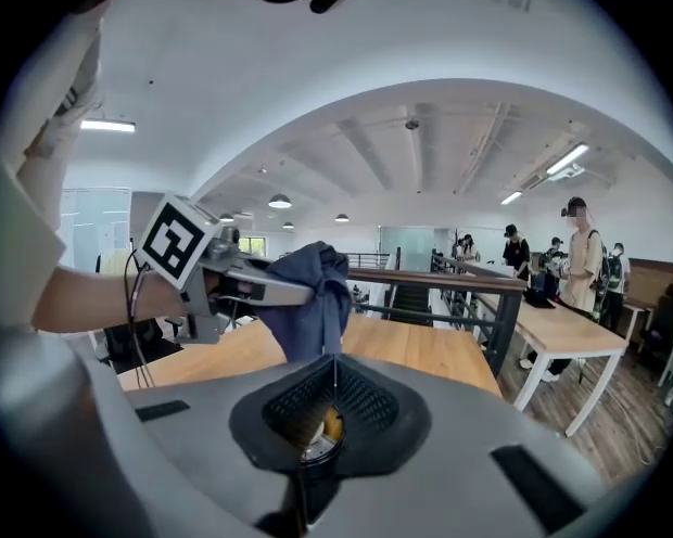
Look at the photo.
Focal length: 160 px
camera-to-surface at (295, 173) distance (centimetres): 396
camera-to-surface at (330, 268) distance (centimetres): 20
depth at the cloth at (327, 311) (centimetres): 19
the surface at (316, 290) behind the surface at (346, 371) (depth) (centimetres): 10
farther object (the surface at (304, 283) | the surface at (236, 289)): surface at (304, 283)
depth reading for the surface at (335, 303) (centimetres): 19
